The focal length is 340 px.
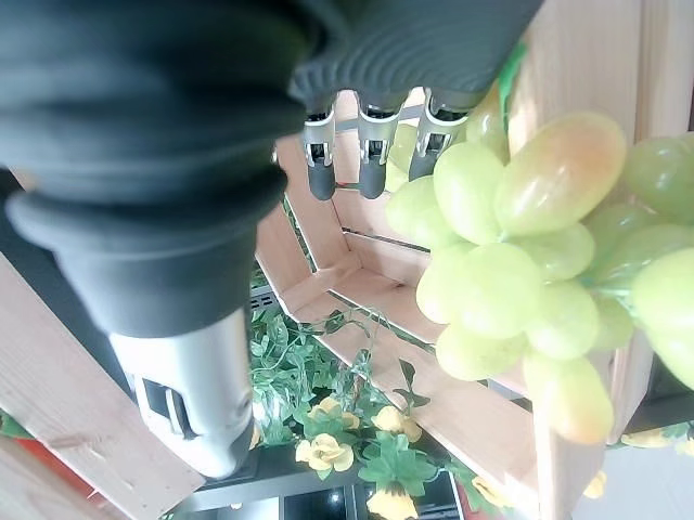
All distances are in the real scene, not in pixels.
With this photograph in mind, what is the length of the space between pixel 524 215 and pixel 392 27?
51 mm

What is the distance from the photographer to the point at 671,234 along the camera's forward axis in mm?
81

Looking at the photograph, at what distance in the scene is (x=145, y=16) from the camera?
39mm

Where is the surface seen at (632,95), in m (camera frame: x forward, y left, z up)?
(0.105, -0.093, 0.056)

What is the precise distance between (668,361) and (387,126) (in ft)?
0.39

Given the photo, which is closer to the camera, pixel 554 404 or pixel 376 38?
pixel 376 38

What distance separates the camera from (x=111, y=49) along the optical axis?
0.130 feet

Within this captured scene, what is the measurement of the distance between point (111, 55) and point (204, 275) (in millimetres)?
34

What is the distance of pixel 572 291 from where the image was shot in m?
0.09

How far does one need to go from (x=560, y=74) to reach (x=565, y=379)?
7.9cm

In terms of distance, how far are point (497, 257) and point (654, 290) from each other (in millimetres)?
31

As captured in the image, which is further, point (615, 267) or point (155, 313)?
point (615, 267)

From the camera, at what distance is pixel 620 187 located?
10.0 centimetres

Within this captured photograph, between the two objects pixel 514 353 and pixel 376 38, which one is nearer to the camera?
pixel 376 38

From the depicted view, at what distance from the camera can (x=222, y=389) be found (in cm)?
7.7

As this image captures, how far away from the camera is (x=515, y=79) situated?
0.08 metres

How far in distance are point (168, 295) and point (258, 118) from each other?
0.03 metres

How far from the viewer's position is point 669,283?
7.0cm

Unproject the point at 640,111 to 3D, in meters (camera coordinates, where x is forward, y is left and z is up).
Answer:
(0.111, -0.101, 0.054)

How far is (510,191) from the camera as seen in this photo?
84 millimetres

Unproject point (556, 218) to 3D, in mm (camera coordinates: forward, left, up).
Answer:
(80, -52, 14)
